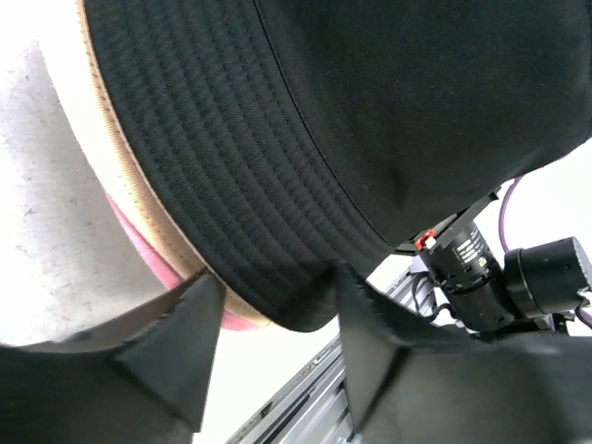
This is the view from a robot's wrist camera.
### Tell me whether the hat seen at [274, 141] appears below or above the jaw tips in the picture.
In the picture, the hat seen at [274, 141] is above the jaw tips.

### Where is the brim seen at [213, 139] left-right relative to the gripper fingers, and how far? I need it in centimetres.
About 2.3 centimetres to the left.

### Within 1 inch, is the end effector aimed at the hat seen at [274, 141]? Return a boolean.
false

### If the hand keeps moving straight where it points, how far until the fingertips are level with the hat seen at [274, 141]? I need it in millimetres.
About 25 millimetres along the axis.

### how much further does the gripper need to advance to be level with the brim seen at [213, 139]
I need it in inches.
About 0.7 inches, forward only.

